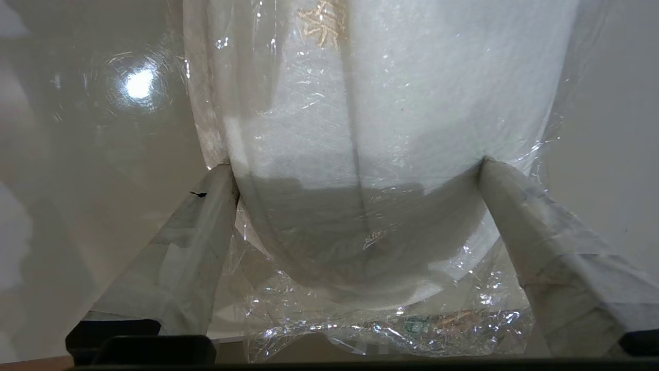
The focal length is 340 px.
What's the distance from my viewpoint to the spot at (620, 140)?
183 mm
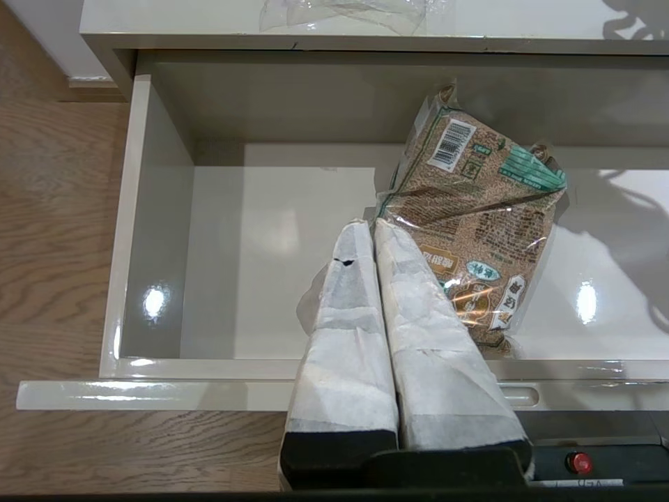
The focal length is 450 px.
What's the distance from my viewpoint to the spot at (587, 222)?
562 mm
